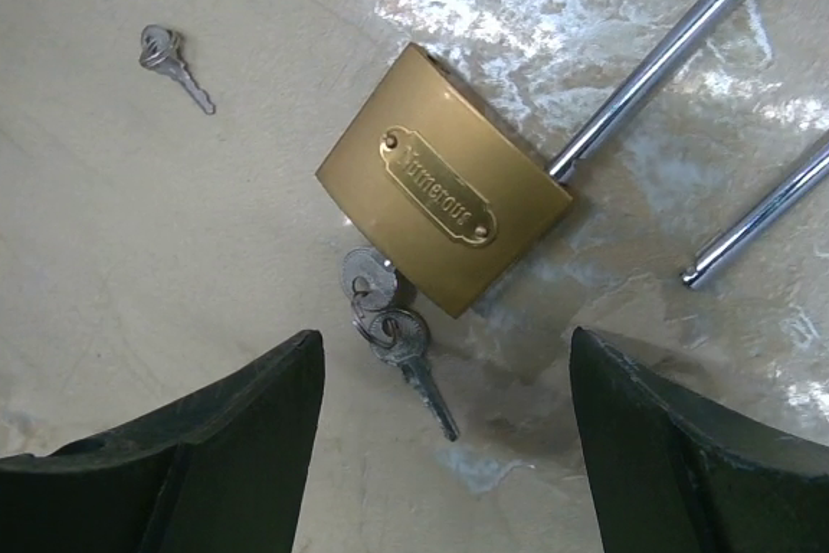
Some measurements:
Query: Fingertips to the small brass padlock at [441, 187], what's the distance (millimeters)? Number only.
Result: 40
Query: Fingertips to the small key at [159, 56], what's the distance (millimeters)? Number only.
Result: 133
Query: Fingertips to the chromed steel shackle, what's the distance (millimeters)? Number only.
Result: 93
